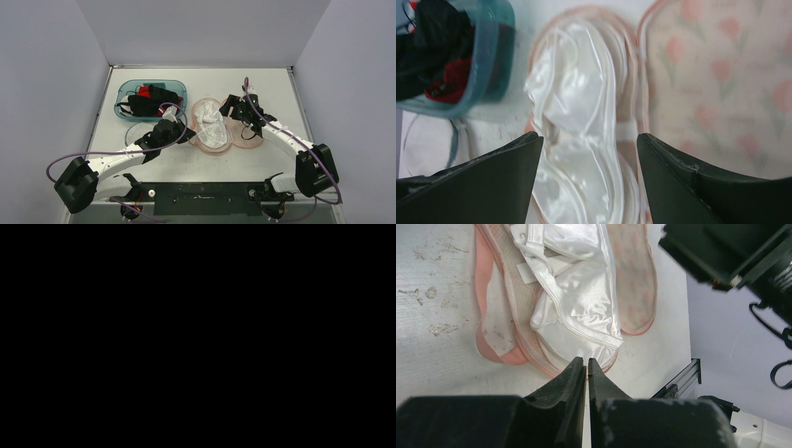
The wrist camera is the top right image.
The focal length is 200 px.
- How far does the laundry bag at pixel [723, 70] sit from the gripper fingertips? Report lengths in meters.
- 0.164m
